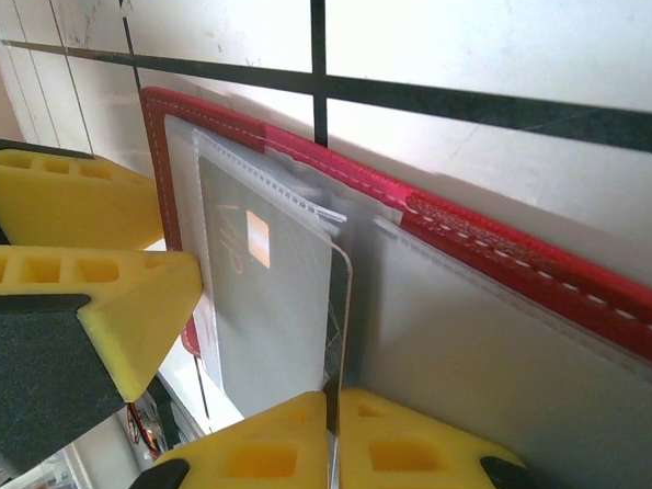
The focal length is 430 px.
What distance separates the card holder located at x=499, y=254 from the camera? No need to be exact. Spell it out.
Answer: fifty-nine millimetres
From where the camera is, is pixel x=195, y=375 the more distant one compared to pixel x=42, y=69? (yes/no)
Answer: no
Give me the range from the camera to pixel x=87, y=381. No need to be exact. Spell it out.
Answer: one hundred four millimetres
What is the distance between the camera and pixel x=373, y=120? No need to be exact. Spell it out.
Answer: seventy-three millimetres
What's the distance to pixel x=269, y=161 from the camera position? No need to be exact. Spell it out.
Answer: ninety-one millimetres
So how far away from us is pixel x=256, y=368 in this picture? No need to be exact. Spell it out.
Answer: one hundred eighteen millimetres
